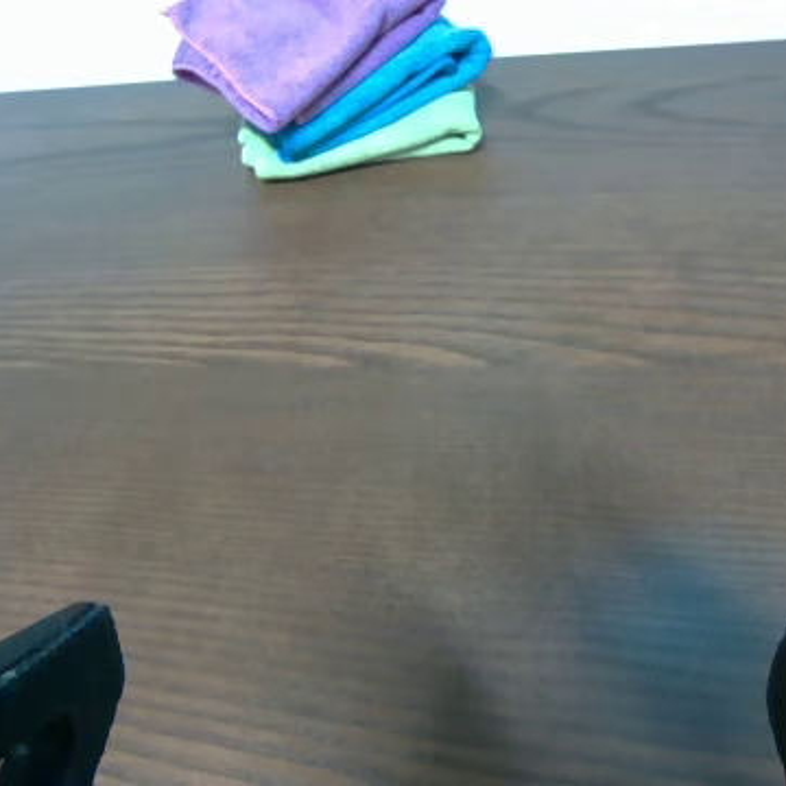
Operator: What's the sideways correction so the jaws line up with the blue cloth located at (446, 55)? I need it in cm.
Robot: 0.4 right
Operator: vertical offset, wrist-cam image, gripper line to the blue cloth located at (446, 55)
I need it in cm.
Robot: 6.8 up
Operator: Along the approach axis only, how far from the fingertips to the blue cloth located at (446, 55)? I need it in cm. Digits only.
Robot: 41.9
